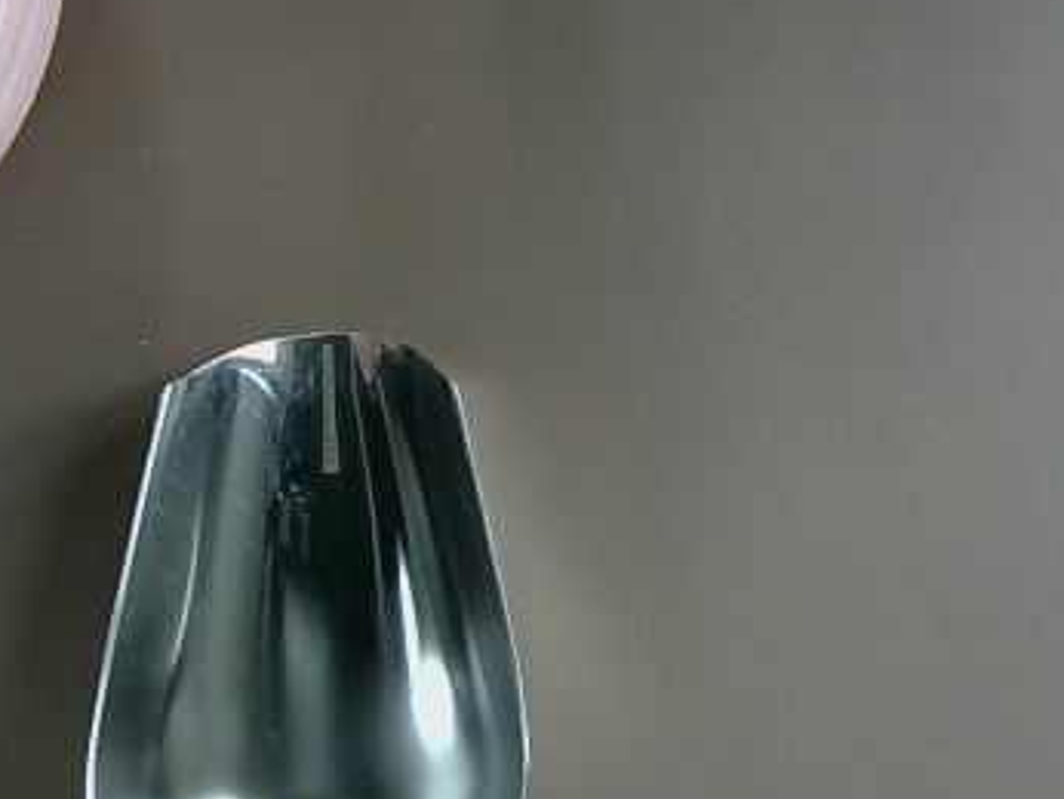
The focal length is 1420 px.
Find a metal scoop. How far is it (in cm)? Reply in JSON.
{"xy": [305, 766], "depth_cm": 32.2}
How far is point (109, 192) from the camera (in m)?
0.352
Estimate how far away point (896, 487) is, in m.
0.343
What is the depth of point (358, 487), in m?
0.333
